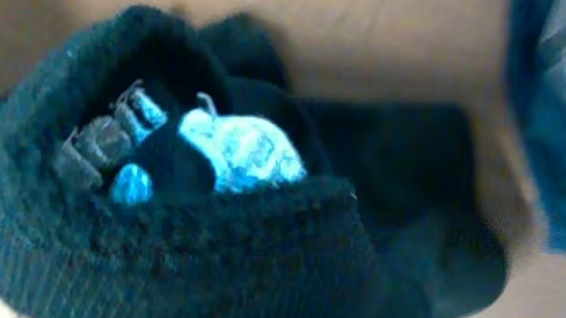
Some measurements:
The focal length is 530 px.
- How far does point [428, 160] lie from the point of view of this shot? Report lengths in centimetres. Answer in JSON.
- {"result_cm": 37.3}
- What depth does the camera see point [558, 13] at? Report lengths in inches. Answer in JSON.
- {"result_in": 11.0}
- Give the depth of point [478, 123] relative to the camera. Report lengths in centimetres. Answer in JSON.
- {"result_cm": 37.2}
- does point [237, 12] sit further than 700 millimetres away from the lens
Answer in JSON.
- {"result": false}
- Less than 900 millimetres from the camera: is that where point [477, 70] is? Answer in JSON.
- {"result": true}
